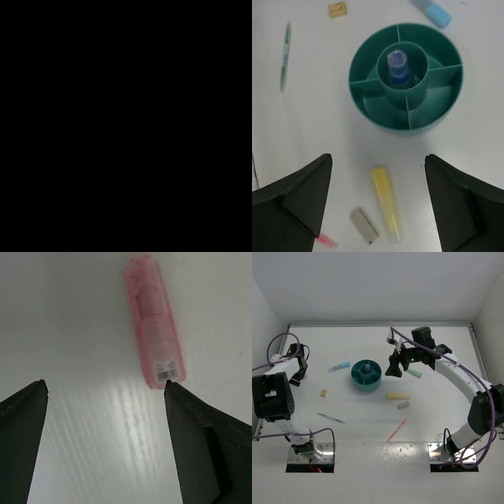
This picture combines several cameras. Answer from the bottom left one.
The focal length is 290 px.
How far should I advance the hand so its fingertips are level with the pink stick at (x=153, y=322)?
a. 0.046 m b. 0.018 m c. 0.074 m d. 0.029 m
a
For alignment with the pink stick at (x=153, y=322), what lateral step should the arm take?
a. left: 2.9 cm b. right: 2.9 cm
b
